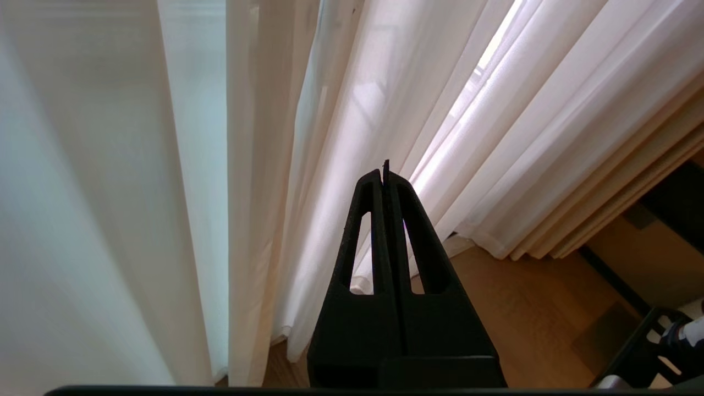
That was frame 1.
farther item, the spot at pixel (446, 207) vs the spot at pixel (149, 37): spot at pixel (446, 207)
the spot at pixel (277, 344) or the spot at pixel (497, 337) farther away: spot at pixel (497, 337)
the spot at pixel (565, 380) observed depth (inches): 48.9
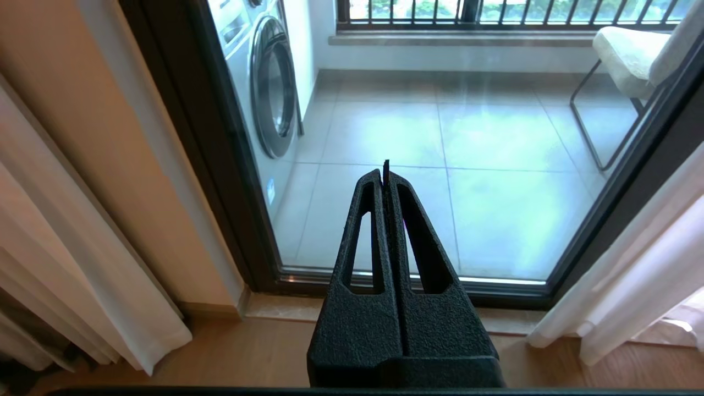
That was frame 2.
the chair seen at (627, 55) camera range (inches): 22.1
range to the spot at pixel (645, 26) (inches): 21.1
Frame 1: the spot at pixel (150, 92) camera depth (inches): 14.2
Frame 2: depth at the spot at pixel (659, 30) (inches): 21.0
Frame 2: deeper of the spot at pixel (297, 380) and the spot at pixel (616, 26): spot at pixel (297, 380)
